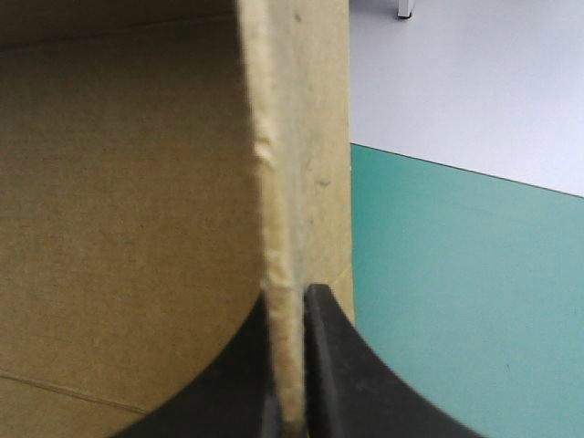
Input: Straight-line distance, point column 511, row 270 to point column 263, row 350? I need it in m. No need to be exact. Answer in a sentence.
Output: The distance from point column 511, row 270 to point column 263, row 350 is 0.46 metres.
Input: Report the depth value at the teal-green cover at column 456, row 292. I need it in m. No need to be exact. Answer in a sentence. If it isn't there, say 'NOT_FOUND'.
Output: The camera is separated from the teal-green cover at column 456, row 292 by 0.47 metres.
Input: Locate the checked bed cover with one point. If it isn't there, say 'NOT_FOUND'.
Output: NOT_FOUND
